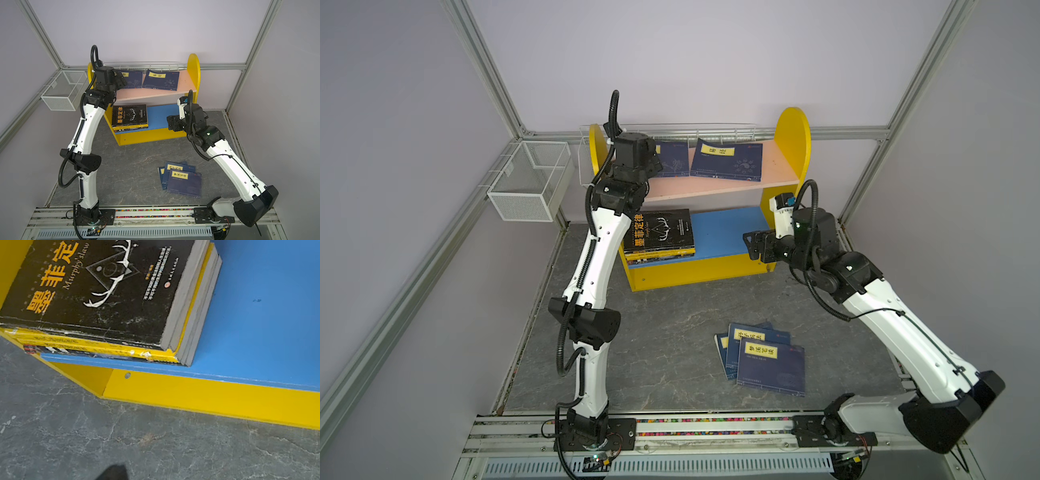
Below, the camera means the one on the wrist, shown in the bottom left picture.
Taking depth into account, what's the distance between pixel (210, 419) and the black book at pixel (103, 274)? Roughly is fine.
241 mm
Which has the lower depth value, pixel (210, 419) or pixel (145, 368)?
Pixel (145, 368)
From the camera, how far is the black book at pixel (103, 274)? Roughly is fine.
375 mm
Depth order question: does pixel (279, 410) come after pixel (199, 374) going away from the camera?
Yes
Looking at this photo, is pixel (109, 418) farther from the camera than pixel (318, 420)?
Yes
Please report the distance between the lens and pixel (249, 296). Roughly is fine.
367 mm
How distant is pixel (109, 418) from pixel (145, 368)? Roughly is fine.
194 mm
